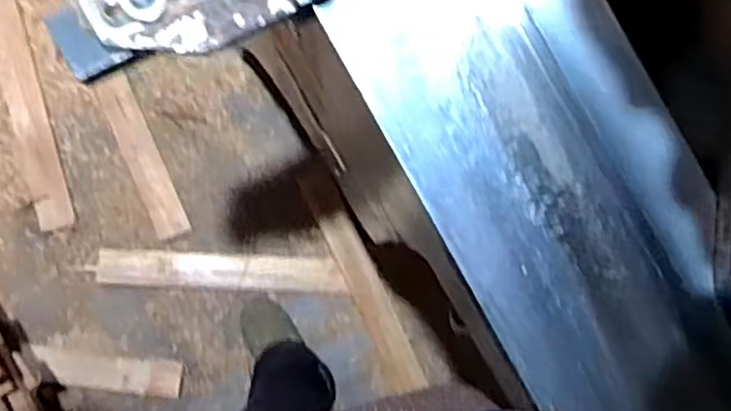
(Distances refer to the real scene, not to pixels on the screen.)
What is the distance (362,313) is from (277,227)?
0.738 feet

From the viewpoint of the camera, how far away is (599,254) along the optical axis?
549mm

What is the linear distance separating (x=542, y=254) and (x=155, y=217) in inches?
35.97

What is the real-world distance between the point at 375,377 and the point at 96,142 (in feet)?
2.214

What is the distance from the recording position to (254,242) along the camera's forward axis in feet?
4.326

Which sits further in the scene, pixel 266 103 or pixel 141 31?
pixel 266 103

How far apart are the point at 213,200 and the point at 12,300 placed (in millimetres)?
400

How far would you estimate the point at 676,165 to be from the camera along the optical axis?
541 millimetres

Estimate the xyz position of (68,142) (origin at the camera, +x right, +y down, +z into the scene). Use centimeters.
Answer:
(-54.7, -11.7, 129.9)

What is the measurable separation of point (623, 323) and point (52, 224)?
106.6 cm

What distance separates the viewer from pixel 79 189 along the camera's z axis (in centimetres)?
129.9

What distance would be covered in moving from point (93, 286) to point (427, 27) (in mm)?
947

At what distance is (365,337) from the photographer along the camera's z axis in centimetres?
130.5

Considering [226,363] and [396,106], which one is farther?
[226,363]

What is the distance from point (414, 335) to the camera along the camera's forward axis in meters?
1.327

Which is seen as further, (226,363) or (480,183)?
(226,363)

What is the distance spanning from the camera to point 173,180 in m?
1.301

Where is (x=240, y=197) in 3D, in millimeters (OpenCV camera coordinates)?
(-234, -15, 1327)

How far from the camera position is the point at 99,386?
4.143 ft

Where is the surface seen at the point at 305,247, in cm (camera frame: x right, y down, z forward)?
(-11.2, 7.9, 132.1)

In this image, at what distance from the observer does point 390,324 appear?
1.300 metres
